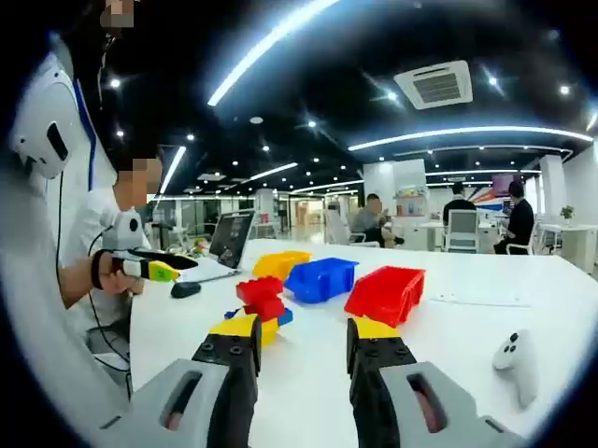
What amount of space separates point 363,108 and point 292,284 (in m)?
3.050

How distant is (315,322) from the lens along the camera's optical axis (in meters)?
0.355

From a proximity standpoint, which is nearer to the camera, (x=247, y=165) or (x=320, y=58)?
(x=320, y=58)

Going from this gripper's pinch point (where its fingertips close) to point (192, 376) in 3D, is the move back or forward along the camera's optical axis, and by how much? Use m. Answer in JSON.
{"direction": "back", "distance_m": 0.083}

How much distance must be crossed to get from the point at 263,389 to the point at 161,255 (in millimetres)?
272

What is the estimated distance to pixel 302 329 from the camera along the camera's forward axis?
1.093 ft

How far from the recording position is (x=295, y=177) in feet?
16.242

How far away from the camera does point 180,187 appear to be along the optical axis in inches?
181.43

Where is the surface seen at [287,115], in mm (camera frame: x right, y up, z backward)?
(-259, 1823, -2890)

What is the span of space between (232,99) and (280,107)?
77.2 cm

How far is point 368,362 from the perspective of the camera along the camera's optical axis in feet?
0.205

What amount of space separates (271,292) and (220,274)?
45.9cm

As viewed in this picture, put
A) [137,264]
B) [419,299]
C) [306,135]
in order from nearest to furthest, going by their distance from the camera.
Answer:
[137,264], [419,299], [306,135]

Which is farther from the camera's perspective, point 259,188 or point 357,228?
point 259,188

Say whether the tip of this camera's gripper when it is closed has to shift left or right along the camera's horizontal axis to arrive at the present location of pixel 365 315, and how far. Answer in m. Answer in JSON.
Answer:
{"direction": "right", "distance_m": 0.104}

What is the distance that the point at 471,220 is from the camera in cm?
179.8

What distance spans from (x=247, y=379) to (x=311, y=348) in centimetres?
26.0

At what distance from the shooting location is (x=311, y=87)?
2.175 meters

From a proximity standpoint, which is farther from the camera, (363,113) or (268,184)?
(268,184)

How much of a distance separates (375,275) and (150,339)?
1.576 feet

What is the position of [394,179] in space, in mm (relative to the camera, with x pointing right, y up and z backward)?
(1980, 995, -3867)

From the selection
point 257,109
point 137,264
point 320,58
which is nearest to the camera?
point 137,264

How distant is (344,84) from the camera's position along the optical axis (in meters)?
2.065

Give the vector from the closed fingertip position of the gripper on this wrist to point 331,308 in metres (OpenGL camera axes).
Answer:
(0.052, -0.132, -0.287)

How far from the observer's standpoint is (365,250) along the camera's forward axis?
1059mm

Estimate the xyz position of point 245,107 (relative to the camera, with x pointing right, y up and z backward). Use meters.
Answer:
(-0.900, 1.839, -2.589)

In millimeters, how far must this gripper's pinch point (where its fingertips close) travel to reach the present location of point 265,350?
212
